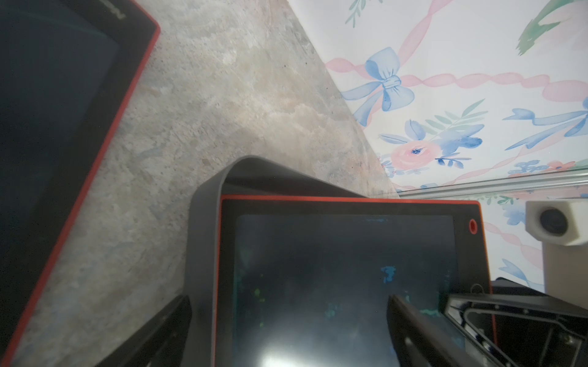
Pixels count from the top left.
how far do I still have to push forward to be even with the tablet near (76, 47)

0.047 meters

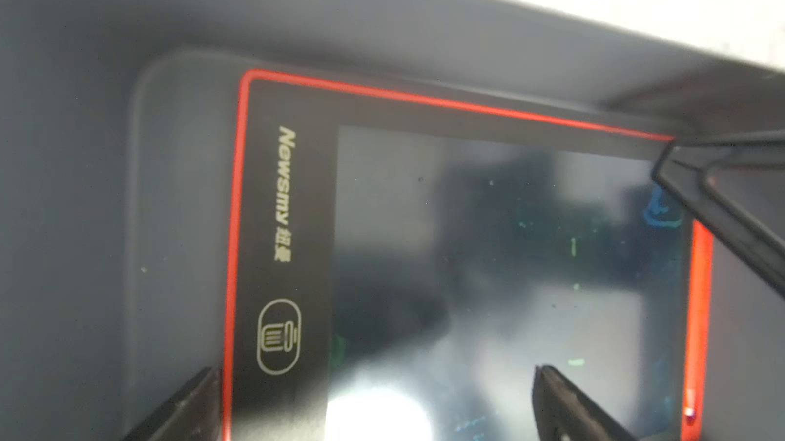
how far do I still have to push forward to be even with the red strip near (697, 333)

0.062 meters

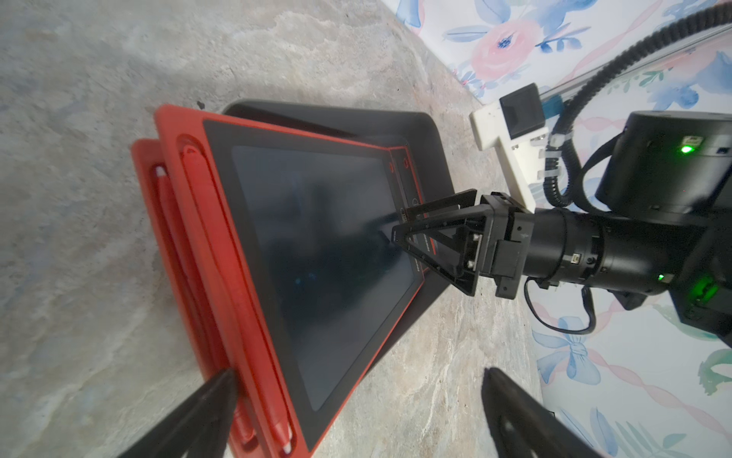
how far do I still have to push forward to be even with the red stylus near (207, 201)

0.022 meters

